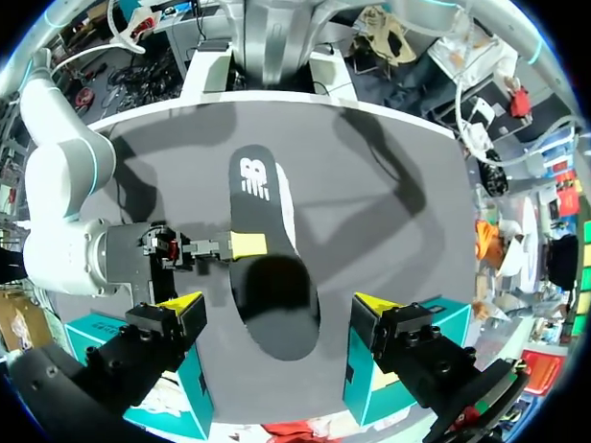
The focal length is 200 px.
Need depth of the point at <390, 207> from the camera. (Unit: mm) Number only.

526

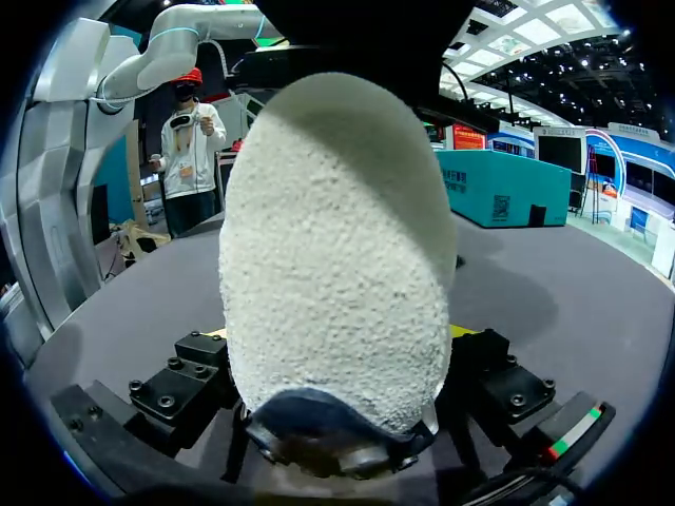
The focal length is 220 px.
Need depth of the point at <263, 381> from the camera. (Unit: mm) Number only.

47

